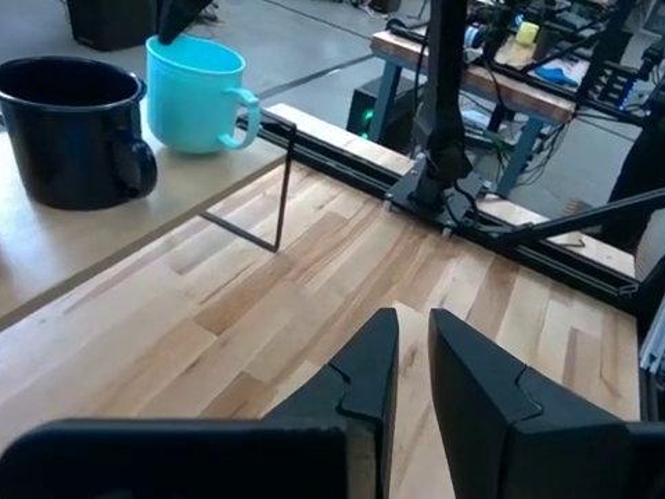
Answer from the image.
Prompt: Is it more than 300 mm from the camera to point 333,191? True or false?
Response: True.

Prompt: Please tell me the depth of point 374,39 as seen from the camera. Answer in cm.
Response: 177 cm.

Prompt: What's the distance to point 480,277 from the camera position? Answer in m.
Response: 0.65 m.

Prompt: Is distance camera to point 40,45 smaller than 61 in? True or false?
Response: False.

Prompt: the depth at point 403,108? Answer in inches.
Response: 84 in.

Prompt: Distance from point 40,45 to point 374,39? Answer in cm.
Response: 269 cm.

